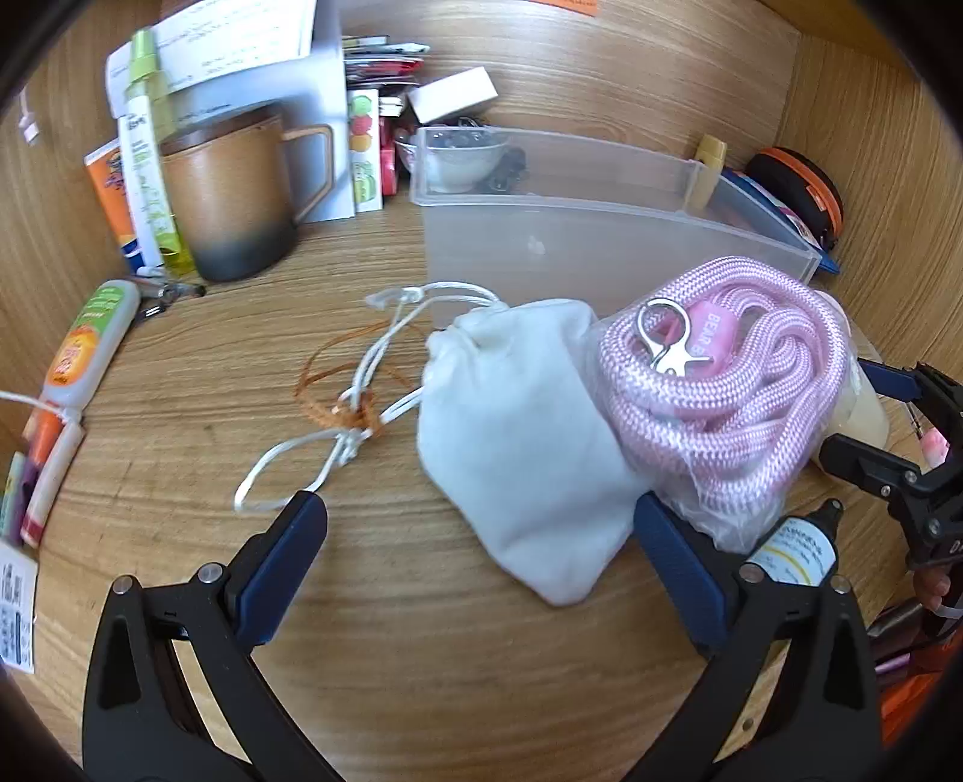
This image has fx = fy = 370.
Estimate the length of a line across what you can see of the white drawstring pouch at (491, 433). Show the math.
True size ≈ 6.4 cm
Endpoints: (437, 485), (587, 343)
Size in pixels = √((587 - 437)² + (485 - 343)²) = 207 px
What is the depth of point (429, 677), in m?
0.09
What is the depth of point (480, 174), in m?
0.27
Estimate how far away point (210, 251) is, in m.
0.18
